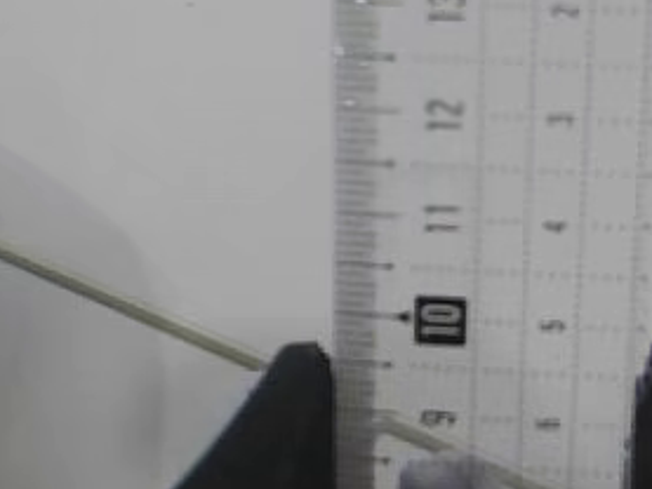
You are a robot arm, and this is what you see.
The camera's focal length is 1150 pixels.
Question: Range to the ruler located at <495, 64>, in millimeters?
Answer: 109

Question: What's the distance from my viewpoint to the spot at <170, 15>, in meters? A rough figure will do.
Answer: 0.39

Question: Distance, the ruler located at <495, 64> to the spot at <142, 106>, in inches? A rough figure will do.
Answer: 10

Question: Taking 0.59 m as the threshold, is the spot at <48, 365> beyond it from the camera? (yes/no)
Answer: no

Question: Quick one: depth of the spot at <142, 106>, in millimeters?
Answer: 356

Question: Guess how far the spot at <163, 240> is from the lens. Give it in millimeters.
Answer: 319

